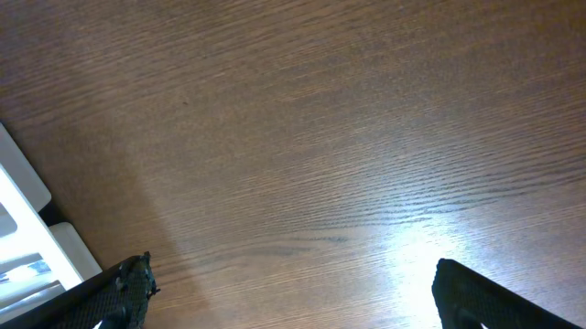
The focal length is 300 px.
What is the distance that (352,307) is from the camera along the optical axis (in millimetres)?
294

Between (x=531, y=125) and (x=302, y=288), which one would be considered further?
(x=302, y=288)

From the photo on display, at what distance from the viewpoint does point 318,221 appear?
0.875ft

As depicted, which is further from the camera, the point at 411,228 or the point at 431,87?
the point at 411,228

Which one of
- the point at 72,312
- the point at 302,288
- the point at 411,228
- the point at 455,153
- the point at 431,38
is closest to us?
the point at 72,312

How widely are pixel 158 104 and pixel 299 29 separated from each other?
12.6 cm

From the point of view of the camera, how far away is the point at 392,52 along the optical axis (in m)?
0.223

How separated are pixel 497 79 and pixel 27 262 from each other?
0.442m

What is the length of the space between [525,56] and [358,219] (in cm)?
18.1

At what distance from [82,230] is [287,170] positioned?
0.659 ft

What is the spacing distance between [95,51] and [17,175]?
12.2 cm

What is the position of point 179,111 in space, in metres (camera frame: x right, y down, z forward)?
(-0.090, -0.042, 0.240)

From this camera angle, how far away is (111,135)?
0.247 meters

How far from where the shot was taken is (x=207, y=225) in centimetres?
27.1

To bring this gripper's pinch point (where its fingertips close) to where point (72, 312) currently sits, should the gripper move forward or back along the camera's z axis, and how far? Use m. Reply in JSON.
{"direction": "back", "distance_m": 0.032}

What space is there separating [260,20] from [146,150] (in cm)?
14.1

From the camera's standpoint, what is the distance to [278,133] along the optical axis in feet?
0.800

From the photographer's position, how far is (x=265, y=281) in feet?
0.942

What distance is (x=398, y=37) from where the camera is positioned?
0.721ft

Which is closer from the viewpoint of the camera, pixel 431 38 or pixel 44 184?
pixel 431 38

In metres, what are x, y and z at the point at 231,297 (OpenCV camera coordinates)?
(-0.059, 0.133, 0.294)

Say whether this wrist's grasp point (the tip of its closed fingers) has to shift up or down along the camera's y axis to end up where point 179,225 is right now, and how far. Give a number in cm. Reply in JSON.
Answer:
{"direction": "down", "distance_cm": 2.2}

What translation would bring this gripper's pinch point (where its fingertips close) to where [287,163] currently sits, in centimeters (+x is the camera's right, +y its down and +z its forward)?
(-0.2, -3.5, 15.6)

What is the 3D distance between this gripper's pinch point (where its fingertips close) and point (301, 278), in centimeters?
20.5

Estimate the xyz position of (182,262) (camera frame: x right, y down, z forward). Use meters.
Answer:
(-0.103, 0.095, 0.283)

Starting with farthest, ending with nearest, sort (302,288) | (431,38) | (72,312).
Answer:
1. (302,288)
2. (431,38)
3. (72,312)

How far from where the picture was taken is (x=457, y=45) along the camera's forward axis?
220 mm
